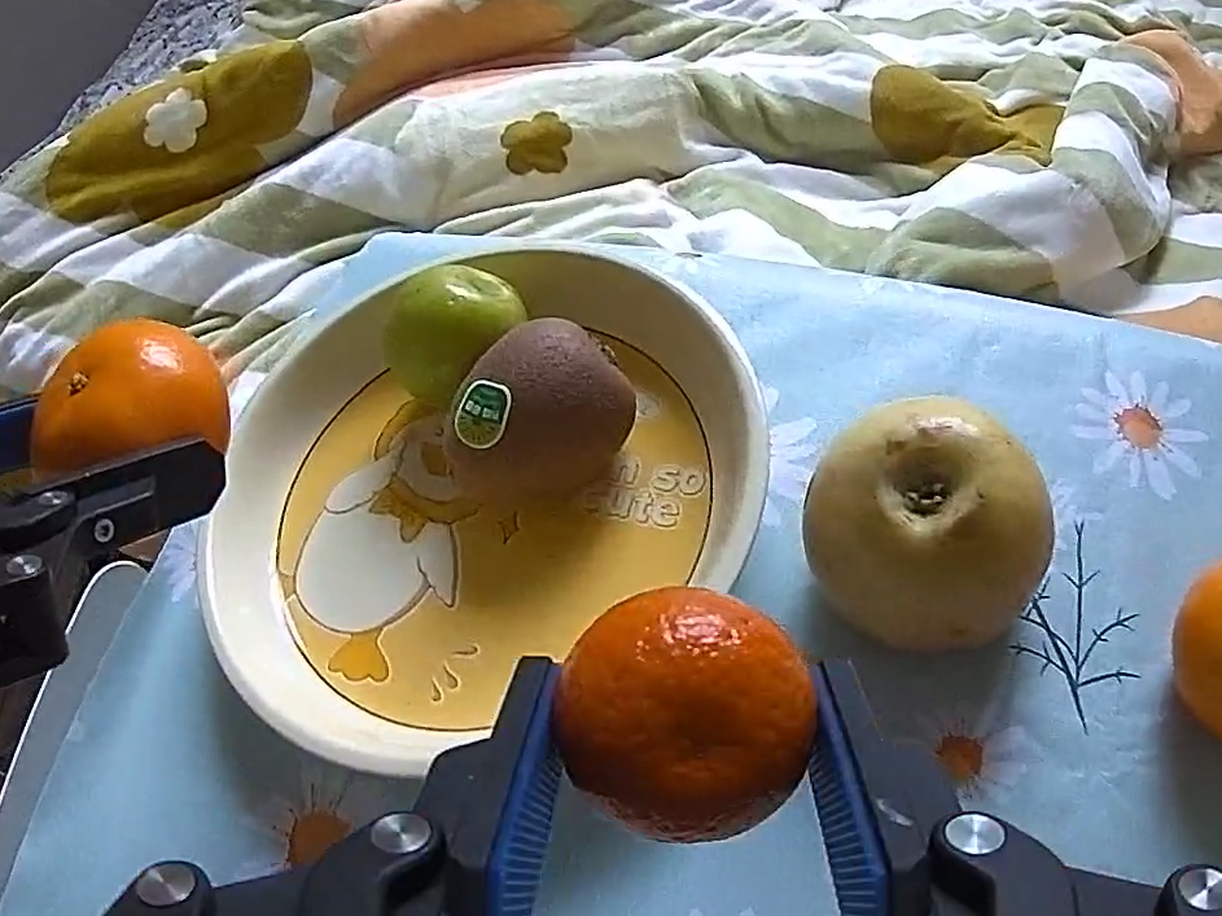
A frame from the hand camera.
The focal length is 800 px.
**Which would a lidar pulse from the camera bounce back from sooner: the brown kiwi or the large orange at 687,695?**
the large orange

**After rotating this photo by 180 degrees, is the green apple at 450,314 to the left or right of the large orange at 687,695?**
right

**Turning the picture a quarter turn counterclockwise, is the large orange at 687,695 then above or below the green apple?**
above

